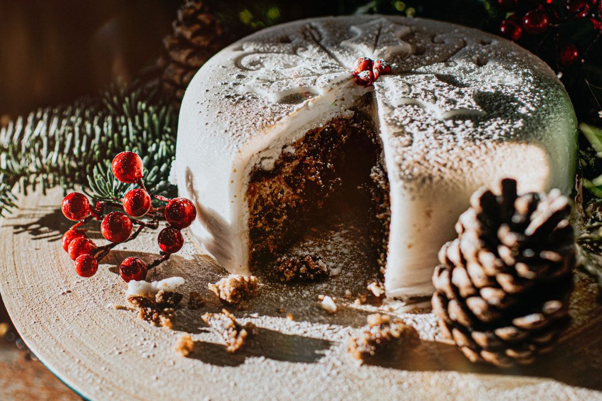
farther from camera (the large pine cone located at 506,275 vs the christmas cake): christmas cake
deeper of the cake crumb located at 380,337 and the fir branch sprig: fir branch sprig
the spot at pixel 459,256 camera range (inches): 11
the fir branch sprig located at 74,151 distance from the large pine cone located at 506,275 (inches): 9
